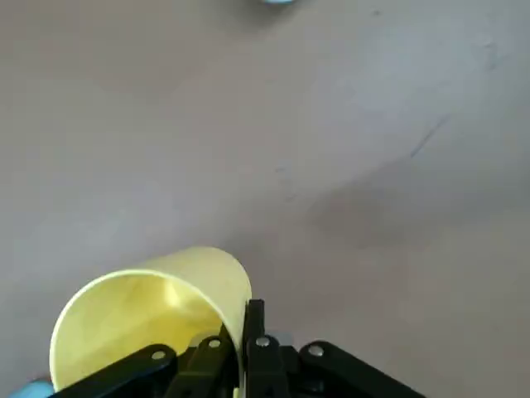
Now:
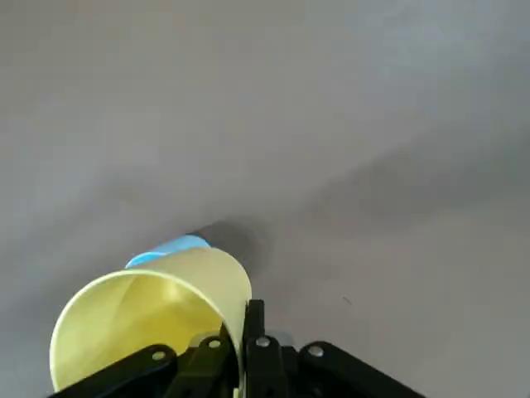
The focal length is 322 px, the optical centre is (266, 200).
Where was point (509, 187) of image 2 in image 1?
hidden
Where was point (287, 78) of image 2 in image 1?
[111, 258]
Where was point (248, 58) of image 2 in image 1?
[81, 238]
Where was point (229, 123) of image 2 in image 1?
[69, 288]
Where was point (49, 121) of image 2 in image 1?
out of view
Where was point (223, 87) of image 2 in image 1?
[62, 259]
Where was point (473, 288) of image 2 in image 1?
out of view
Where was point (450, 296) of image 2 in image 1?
out of view
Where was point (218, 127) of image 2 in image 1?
[60, 290]
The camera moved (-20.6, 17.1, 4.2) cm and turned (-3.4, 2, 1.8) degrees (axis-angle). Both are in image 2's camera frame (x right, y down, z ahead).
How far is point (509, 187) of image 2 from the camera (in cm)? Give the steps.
Same point in image 1: hidden, so can't triangulate
Depth ≈ 30.2 cm
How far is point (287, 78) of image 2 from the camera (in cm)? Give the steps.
Same point in image 1: (111, 258)
Lens distortion: small
Without the rotation = (111, 258) rotated by (3.4, -2, -1.8) degrees = (100, 244)
Disparity in x = 100 - 287 = -187 px
Pixels from centre = 100 - 266 = -166 px
Depth = (focal length * move right - pixels from centre * move ahead) / disparity = (322 * (-20.6) - (-166) * 4.2) / (-187) = (-6633.2 - (-697.2)) / (-187) = -5936 / (-187) = 31.7 cm
